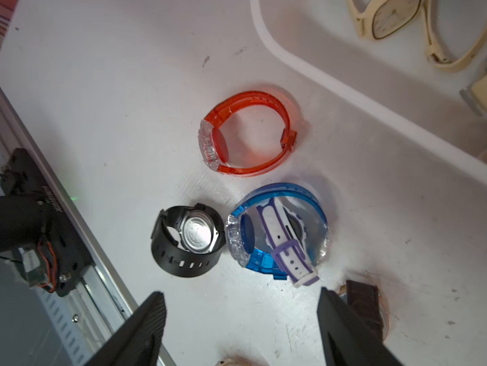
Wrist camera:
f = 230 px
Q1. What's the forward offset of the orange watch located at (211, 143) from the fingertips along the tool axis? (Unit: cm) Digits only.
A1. 10.6

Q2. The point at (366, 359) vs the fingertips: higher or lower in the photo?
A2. lower

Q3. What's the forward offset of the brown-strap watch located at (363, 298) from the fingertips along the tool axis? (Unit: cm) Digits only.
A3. 3.8

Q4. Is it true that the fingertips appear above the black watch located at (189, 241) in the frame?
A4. no

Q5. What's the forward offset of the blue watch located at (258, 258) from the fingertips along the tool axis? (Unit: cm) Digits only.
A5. 6.6

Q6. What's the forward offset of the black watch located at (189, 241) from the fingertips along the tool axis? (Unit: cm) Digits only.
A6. 8.8

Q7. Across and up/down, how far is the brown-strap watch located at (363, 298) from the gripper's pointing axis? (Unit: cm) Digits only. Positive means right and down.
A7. (7.6, 4.8)

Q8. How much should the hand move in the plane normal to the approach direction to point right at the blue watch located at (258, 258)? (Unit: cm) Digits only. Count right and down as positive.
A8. (0.8, 4.4)

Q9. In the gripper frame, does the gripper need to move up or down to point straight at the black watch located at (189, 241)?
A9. down

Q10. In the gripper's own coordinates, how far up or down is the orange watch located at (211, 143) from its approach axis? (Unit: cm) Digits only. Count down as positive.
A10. -2.8

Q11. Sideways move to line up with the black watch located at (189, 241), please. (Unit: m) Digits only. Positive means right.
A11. -0.050

